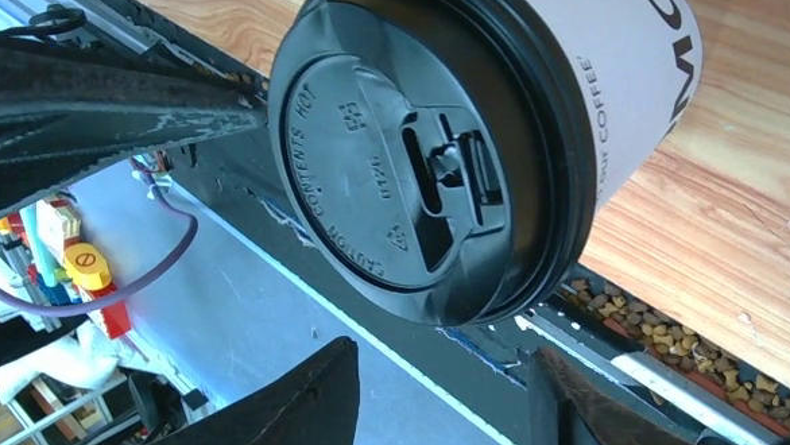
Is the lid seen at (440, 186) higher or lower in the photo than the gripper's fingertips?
higher
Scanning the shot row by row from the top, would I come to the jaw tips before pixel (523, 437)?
yes
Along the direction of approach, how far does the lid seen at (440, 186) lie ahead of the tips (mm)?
14 millimeters
